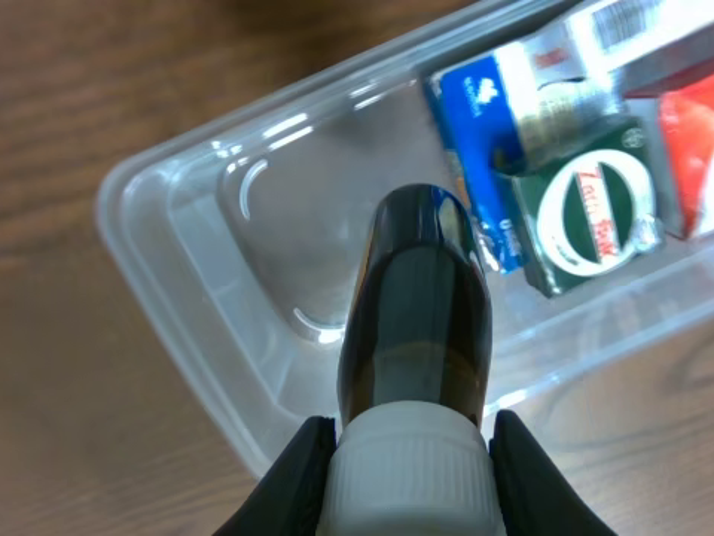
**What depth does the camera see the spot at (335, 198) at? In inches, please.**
10.0 inches

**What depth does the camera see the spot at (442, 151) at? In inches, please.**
9.8 inches

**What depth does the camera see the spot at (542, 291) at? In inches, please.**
8.6 inches

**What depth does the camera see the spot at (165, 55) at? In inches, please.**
9.2 inches

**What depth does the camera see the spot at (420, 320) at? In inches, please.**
4.0 inches

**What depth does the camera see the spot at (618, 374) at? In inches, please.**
11.3 inches

